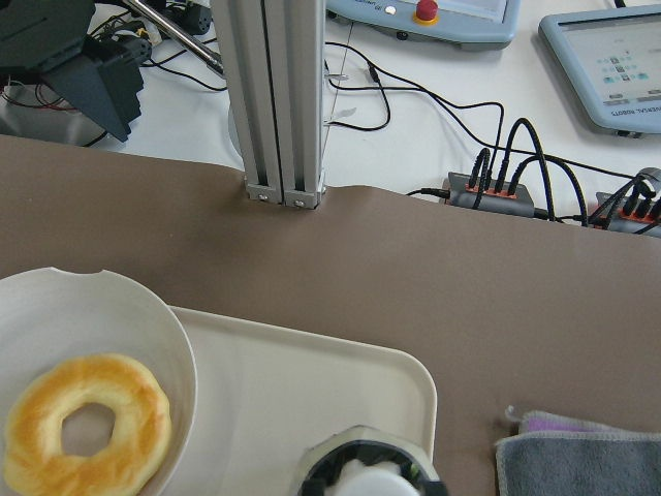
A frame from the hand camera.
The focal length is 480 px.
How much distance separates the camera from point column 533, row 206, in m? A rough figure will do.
0.52

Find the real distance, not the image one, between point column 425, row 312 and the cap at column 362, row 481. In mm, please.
251

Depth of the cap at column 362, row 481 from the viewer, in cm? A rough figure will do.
15

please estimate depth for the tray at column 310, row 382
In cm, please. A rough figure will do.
36

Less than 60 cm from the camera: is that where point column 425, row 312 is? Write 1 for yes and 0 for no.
1

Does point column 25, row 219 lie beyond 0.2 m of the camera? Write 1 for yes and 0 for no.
1

